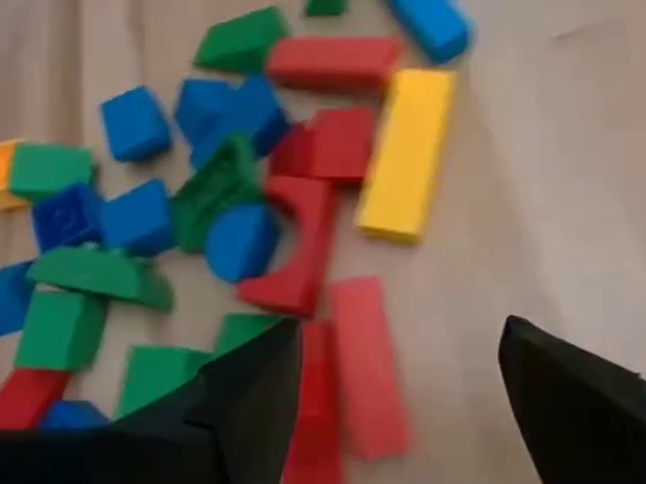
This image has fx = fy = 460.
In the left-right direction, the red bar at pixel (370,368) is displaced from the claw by 0.8cm left.
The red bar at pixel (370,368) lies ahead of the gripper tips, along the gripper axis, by 7.3cm.
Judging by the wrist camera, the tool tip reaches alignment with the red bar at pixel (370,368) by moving down.
